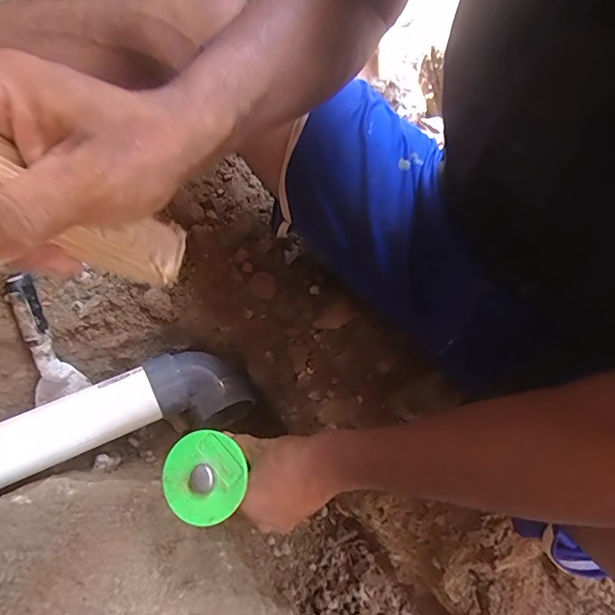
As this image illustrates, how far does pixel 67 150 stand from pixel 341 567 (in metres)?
0.620

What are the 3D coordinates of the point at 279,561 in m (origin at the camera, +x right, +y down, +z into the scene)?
(-0.037, 0.332, 0.625)

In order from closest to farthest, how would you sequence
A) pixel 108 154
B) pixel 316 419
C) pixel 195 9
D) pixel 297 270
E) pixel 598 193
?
pixel 108 154
pixel 598 193
pixel 195 9
pixel 316 419
pixel 297 270

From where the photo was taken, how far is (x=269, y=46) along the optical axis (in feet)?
0.932

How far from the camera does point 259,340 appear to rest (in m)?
0.638

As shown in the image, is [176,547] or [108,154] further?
[176,547]

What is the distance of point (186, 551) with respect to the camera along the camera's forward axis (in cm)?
50.6

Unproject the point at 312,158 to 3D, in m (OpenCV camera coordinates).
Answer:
(0.005, -0.156, 0.500)

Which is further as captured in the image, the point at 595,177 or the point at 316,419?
the point at 316,419

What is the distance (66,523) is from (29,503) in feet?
0.231

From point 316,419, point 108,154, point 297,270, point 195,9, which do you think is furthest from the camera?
point 297,270

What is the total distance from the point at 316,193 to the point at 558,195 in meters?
0.232

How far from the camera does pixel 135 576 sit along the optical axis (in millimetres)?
456

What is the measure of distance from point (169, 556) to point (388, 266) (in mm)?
373

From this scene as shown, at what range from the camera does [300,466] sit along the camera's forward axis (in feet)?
1.373

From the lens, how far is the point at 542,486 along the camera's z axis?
0.303 meters

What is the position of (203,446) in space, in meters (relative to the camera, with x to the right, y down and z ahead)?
(-0.091, 0.122, 0.415)

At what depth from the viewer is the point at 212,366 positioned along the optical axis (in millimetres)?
640

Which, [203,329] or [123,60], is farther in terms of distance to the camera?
[203,329]

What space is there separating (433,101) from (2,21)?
67.8 centimetres

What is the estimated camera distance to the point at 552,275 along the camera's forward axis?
0.363 meters

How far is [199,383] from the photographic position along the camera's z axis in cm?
63.2

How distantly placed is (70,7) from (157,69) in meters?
0.115
